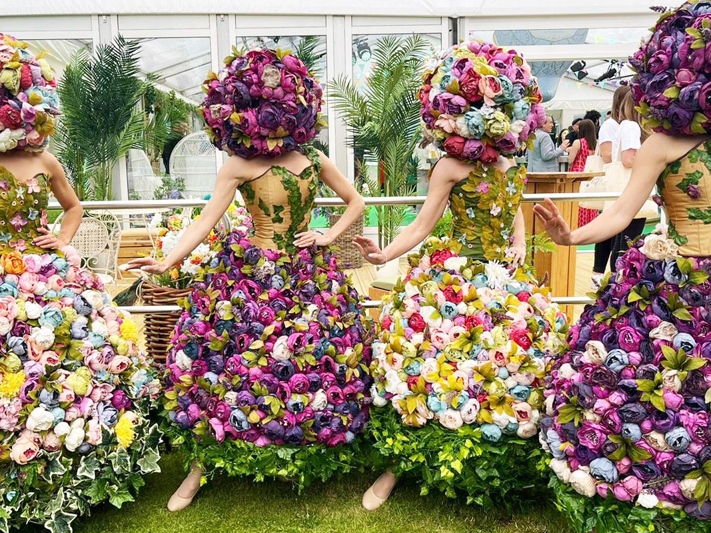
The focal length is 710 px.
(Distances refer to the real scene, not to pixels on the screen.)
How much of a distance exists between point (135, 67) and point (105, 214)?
1.91 meters

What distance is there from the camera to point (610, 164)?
229 inches

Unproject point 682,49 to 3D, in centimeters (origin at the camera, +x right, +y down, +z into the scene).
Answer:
(104, -69, 230)

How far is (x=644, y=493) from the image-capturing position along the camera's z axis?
232 cm

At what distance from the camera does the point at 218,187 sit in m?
3.02

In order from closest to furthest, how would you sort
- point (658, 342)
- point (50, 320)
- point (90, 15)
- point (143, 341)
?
point (658, 342)
point (50, 320)
point (143, 341)
point (90, 15)

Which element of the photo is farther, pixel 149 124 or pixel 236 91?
pixel 149 124

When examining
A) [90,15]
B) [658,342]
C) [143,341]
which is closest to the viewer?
[658,342]

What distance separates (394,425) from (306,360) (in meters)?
0.47

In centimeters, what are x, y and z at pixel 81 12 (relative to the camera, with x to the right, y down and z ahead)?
(-341, -316, 871)

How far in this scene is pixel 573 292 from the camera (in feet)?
17.6

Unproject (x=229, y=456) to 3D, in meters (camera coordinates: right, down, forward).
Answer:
(-0.53, 0.79, 2.95)

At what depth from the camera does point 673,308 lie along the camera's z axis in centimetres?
234

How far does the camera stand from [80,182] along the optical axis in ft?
28.9

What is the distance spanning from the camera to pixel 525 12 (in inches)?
339

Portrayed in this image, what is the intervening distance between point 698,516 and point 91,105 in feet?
27.2

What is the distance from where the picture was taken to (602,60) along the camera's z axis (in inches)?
404

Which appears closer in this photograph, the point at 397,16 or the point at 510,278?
the point at 510,278

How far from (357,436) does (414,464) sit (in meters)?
0.32

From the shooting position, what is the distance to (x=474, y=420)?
2.83 metres

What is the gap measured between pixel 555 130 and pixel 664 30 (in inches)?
424

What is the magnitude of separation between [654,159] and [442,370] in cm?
111

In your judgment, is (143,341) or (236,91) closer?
(236,91)
